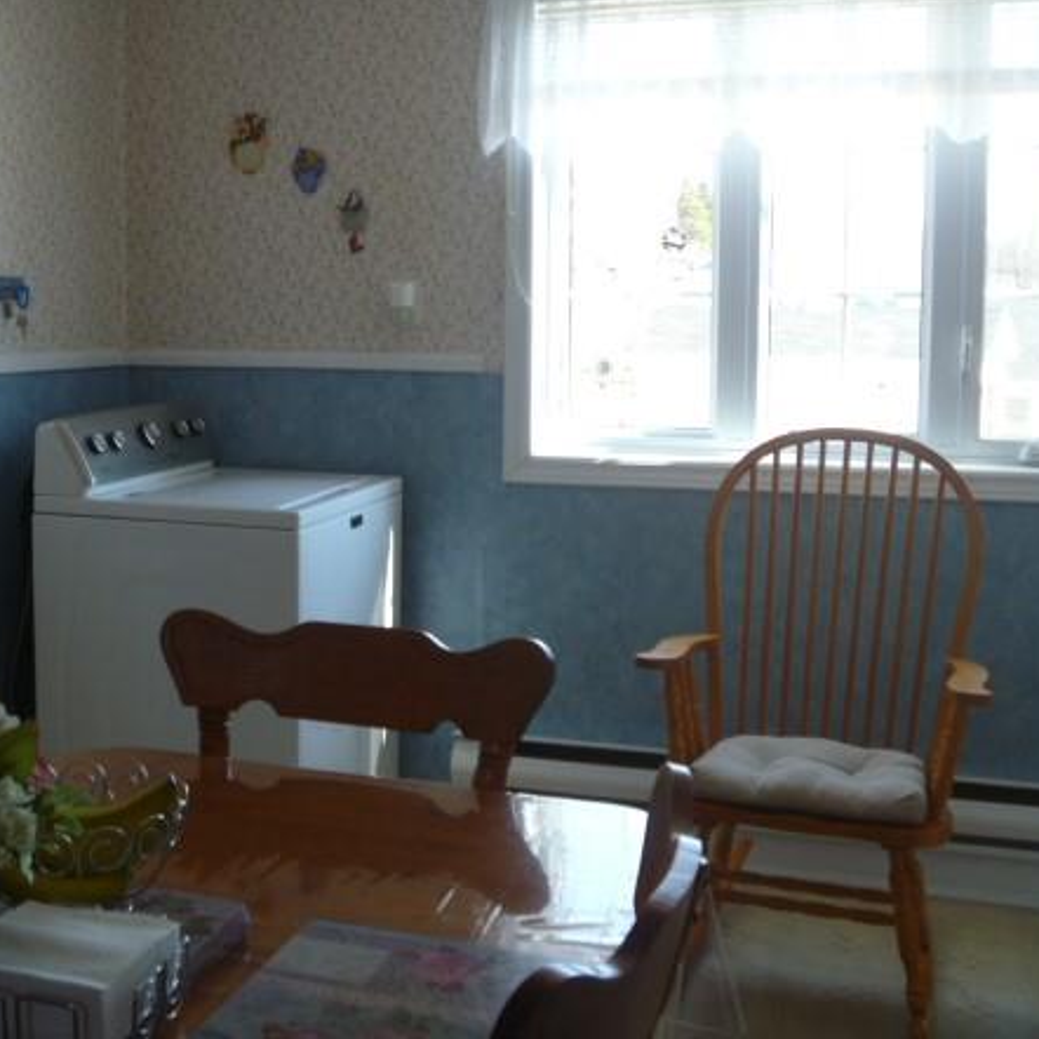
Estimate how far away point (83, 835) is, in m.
1.53
